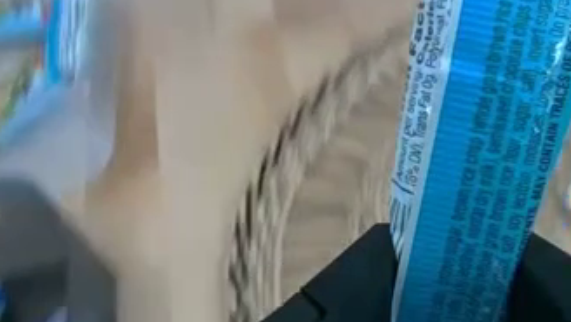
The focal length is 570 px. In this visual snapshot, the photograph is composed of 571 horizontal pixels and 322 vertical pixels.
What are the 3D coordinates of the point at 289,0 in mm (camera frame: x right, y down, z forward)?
(4, -120, 426)

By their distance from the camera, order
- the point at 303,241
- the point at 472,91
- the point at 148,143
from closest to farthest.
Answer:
the point at 472,91
the point at 303,241
the point at 148,143

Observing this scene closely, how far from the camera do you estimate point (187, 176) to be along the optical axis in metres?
0.366

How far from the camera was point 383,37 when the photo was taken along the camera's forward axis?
1.264ft

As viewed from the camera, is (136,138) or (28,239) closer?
(28,239)

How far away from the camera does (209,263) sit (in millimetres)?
332

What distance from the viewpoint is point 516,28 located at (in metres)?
0.073

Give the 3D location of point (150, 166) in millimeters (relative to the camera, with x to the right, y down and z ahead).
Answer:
(-84, 3, 376)

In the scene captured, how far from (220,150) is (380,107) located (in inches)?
4.17

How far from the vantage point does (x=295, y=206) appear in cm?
33.4

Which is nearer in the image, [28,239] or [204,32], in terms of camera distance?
[28,239]

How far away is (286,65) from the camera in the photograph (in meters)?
0.395

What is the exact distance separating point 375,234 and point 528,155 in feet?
0.103

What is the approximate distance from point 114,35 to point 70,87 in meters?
0.053

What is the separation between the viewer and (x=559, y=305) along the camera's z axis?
0.067 m

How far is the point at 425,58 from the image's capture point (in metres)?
0.079

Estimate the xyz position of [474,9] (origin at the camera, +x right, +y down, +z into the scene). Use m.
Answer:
(0.026, -0.021, 0.073)

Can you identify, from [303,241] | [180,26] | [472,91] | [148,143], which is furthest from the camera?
[180,26]

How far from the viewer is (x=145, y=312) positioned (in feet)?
1.070

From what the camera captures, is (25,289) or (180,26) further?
(180,26)

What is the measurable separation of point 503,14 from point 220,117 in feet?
1.048

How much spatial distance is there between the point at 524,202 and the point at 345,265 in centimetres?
2.9
